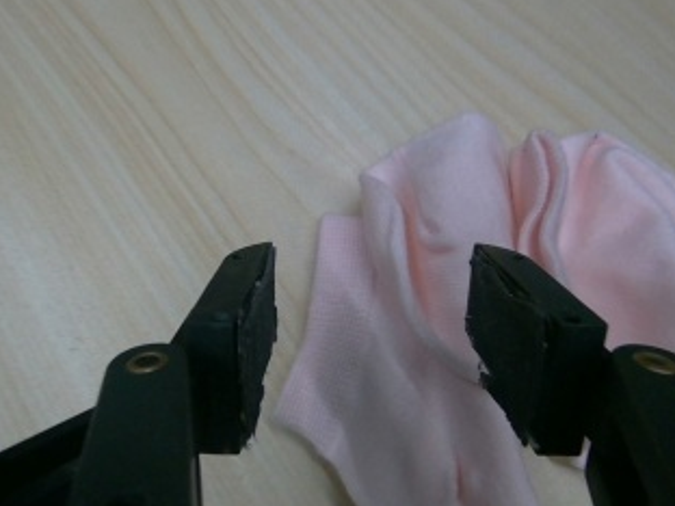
Query: Depth reading at the point at [46, 329]?
Result: 141 millimeters.
Query: How far off is the point at [191, 120] from whoever took this picture?
Result: 166 millimeters.
Query: Let me check the distance from the point at [156, 87] to the point at [57, 57].
Result: 41 millimeters.
Query: Please tell me the depth of the point at [578, 14] as seen from the camera.
Result: 188 millimeters.
